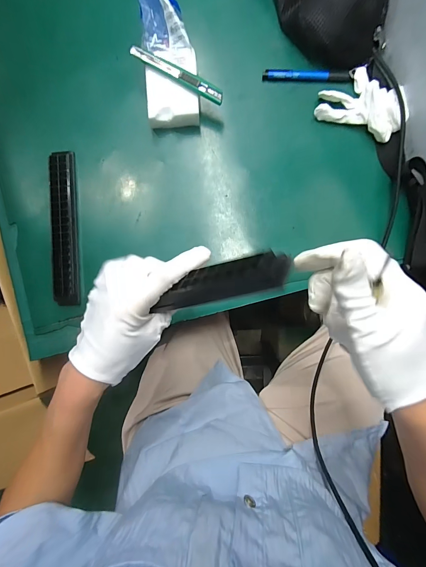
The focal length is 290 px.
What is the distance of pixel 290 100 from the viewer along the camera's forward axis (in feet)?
1.483

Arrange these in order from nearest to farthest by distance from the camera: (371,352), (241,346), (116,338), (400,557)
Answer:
1. (371,352)
2. (116,338)
3. (400,557)
4. (241,346)

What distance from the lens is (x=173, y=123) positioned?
0.441 m

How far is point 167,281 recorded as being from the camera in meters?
0.254

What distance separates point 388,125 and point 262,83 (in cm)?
18.2

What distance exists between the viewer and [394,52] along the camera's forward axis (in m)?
0.427

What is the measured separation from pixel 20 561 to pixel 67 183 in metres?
0.433

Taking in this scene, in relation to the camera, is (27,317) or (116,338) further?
(27,317)

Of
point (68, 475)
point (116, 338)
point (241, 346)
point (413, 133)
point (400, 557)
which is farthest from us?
point (241, 346)

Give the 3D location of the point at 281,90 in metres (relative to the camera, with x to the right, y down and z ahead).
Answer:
(0.096, -0.272, 0.453)

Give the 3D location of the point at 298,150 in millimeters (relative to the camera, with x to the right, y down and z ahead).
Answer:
(123, -191, 458)

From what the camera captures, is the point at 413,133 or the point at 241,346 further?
the point at 241,346

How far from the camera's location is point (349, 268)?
17.9cm

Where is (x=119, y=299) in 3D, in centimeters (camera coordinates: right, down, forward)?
(-8.3, 1.6, 25.5)

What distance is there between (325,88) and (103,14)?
34.7 cm

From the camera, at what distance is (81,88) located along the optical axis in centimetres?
46.0

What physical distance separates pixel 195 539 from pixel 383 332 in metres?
0.201

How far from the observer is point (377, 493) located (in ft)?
1.695

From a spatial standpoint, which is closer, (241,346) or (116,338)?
(116,338)

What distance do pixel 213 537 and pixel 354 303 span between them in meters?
0.200

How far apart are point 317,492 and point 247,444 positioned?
9.3cm

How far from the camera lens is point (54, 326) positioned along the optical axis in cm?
43.0

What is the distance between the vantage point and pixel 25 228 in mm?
439
